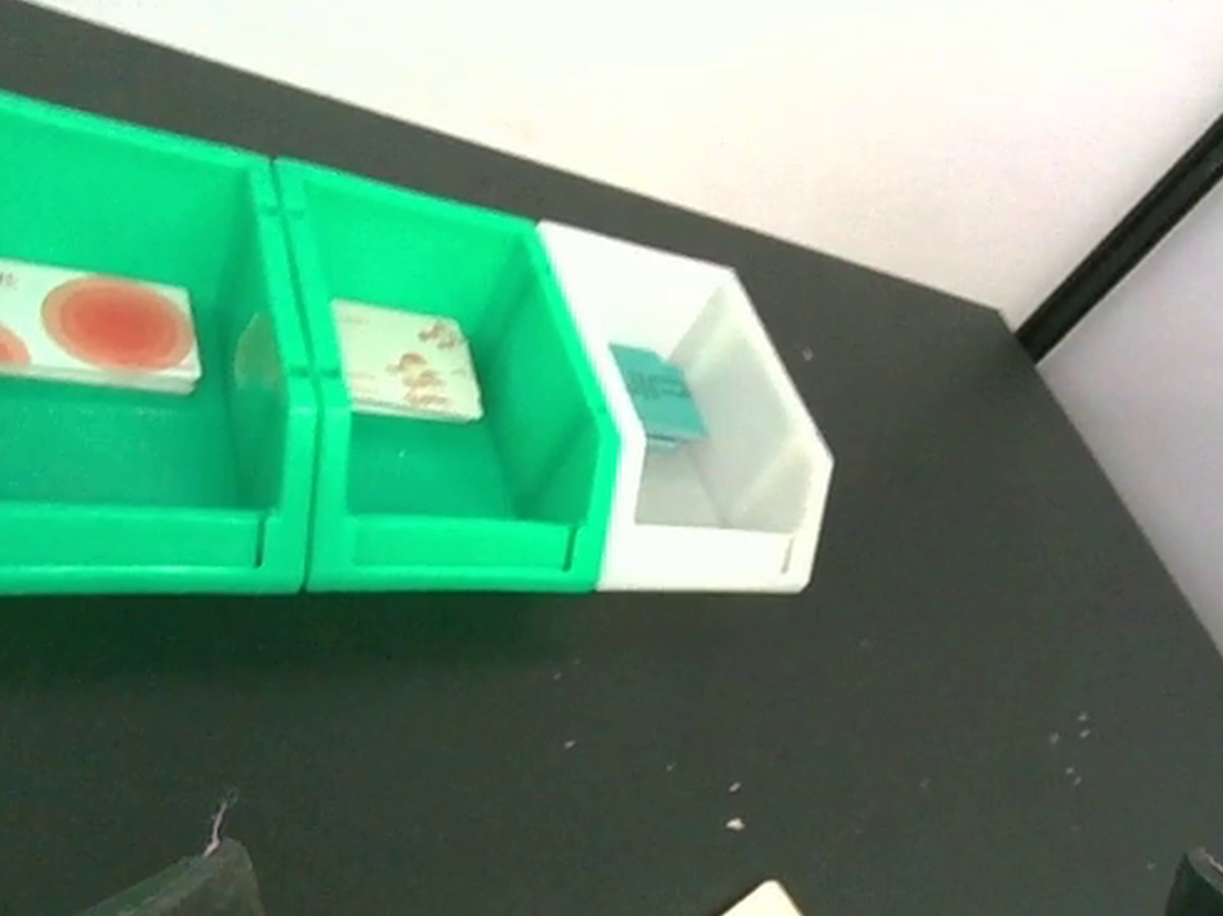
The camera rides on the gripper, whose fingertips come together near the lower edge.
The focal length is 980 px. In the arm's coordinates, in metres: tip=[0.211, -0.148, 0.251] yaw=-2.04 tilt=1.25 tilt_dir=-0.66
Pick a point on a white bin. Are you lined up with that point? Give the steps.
White bin: pixel (760, 510)
Going straight down, the gripper lands: below the picture
Offset right in the picture ≈ 0.144 m
Offset up in the picture ≈ 0.327 m
Picture right, in the arm's axes = (cos(yaw), sin(yaw)) = (cos(-2.04), sin(-2.04)) = (-0.452, -0.892)
Picture up, in the arm's axes = (-sin(yaw), cos(yaw)) = (0.892, -0.452)
Move = offset right · picture right + offset up · picture up = 0.144 · (-0.452, -0.892) + 0.327 · (0.892, -0.452) = (0.227, -0.276) m
Goal = tip + move = (0.211, -0.148) + (0.227, -0.276) = (0.438, -0.424) m
Distance to move = √(0.227² + (-0.276)²) = 0.357 m
Lined up (within 0.02 m)? 0.357 ≥ 0.02, so no
